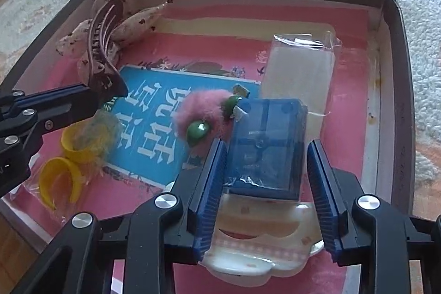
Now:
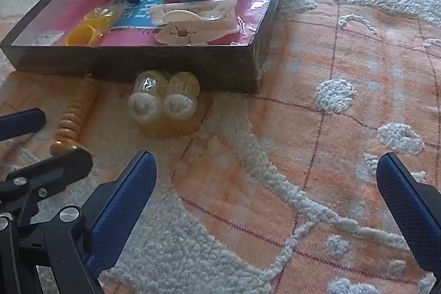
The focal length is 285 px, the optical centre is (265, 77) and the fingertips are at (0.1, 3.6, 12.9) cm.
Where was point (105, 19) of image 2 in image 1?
[92, 153]
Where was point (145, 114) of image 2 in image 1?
out of view
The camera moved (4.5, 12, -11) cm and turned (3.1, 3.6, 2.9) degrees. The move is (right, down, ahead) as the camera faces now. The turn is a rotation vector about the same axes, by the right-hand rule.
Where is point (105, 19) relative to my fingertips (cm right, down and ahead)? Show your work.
Match in image 1: (92, 153)
Lens distortion: too large to triangulate
Estimated depth ~ 25.1 cm
Right of the camera ~ -16.2 cm
Down from the camera ~ -5.9 cm
From the fingertips = (right, down, depth) - fingertips = (-16.2, -5.9, 25.1) - (0.1, 3.6, 12.9) = (-16.3, -9.5, 12.2) cm
If I closed now, would that point be between the fingertips? no
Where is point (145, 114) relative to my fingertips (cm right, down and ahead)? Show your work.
Match in image 1: out of view, so can't triangulate
Estimated depth ~ 15.6 cm
Right of the camera ~ -7.1 cm
Down from the camera ~ 2.1 cm
From the fingertips = (right, down, depth) - fingertips = (-7.1, 2.1, 15.6) - (0.1, 3.6, 12.9) = (-7.2, -1.5, 2.7) cm
If I closed now, would that point be between the fingertips? no
